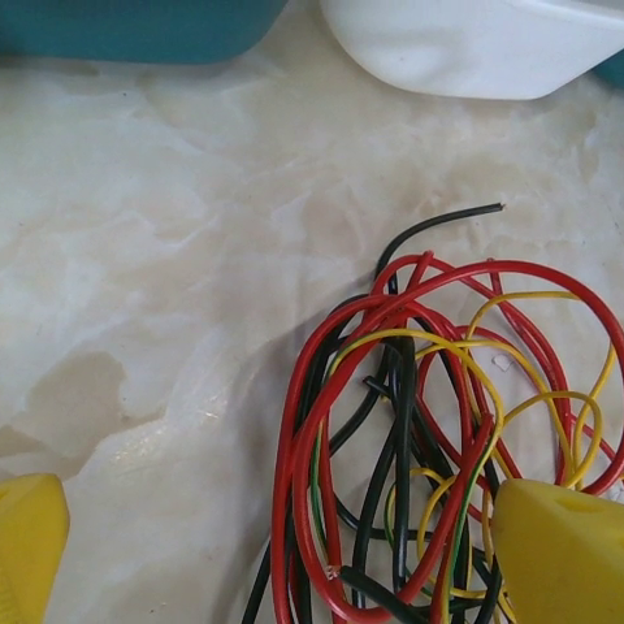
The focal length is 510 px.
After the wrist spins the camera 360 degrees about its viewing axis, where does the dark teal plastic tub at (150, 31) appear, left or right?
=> left
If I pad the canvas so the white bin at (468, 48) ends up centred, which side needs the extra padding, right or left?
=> right
